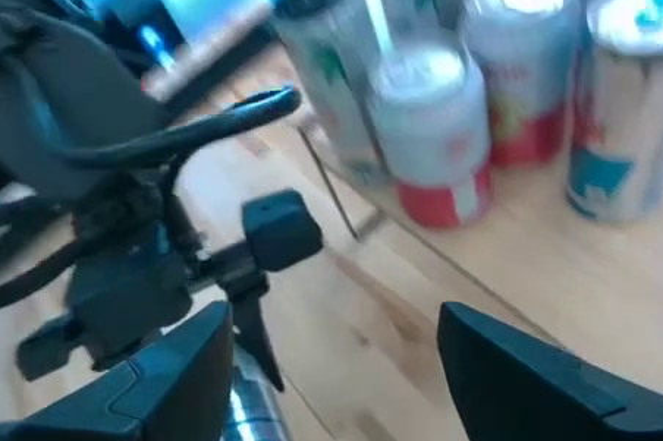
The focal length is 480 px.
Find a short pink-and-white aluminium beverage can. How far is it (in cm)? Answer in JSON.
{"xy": [427, 103], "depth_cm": 24.9}
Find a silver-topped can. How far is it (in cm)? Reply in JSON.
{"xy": [323, 16], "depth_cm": 26.3}
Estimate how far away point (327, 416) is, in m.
0.454
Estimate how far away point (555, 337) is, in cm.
28.0
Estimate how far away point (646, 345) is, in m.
0.261
